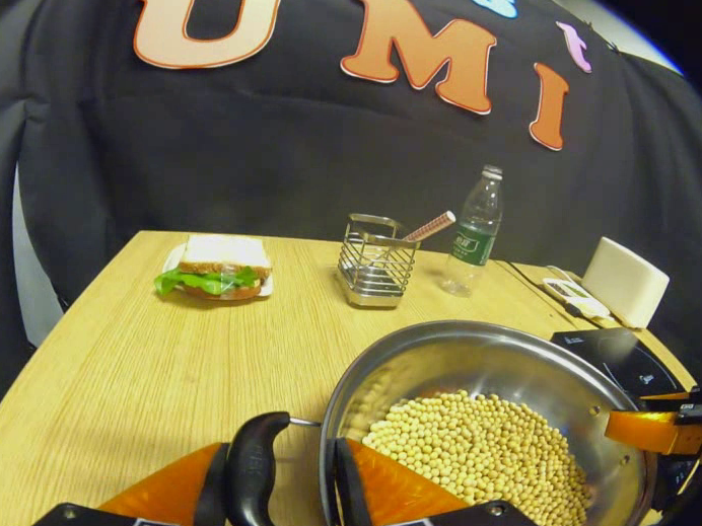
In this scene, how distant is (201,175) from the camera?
0.60 metres

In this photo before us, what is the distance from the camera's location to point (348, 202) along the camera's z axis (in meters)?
0.69

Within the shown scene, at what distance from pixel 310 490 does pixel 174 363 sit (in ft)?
0.53

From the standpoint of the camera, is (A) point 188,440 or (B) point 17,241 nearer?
(A) point 188,440

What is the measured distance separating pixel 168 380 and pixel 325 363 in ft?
0.45

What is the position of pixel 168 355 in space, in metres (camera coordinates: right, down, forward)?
(-0.152, 0.088, 0.232)

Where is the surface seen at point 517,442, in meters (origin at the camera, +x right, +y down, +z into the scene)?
(0.149, 0.156, 0.204)

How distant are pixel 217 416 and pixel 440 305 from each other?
32.9 centimetres

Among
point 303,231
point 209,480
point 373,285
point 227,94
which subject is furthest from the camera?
point 303,231

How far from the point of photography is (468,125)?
63.1 centimetres

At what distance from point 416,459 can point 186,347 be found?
218 millimetres

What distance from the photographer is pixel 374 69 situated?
554 mm

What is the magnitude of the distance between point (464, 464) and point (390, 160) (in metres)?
0.62

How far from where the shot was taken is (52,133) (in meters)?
0.40

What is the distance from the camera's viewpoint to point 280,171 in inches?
25.08

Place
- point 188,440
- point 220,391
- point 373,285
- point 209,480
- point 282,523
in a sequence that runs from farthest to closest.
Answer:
1. point 373,285
2. point 220,391
3. point 188,440
4. point 282,523
5. point 209,480

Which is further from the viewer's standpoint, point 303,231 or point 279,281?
point 303,231

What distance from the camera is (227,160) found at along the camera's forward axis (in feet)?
1.97

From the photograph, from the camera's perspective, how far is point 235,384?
224 millimetres

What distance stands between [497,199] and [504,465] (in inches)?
15.64

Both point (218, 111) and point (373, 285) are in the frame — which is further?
point (218, 111)

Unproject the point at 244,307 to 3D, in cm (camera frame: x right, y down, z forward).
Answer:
(-11.3, 5.4, 33.2)

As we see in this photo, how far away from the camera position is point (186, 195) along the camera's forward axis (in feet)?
2.00
